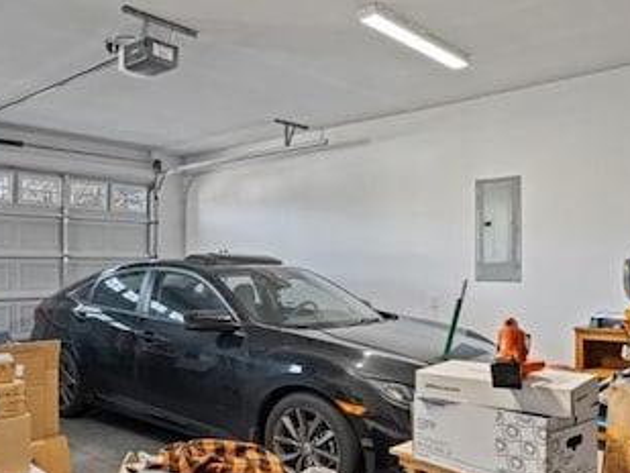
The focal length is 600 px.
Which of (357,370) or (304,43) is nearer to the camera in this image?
(357,370)

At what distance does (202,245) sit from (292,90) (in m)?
3.49

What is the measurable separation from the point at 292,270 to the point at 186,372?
103cm

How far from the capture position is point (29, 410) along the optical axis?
2.99 m

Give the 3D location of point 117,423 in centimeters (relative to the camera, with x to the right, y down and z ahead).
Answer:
(-149, 140, 423)

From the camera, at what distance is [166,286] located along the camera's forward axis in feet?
12.4

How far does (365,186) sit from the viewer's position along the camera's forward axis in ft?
21.8

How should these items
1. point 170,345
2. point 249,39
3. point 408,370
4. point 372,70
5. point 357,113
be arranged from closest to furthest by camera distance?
point 408,370 < point 170,345 < point 249,39 < point 372,70 < point 357,113

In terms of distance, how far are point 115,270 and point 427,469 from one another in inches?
121

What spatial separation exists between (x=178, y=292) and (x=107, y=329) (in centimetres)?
67

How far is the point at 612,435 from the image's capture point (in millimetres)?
1703

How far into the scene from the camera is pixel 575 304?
526 cm

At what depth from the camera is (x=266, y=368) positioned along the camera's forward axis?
10.1ft

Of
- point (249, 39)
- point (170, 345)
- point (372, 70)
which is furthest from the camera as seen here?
point (372, 70)

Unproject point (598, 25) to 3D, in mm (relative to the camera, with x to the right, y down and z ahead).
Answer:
(1775, -1341, 4204)

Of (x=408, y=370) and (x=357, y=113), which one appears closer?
(x=408, y=370)

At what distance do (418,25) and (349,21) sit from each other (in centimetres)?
47

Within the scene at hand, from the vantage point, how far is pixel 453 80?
17.6ft

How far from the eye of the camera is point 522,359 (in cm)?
161

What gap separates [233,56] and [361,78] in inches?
47.6

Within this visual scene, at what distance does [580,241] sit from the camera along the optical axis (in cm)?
527

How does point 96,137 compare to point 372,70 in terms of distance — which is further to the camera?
point 96,137

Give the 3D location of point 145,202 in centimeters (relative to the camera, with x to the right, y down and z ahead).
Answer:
(-238, -46, 804)
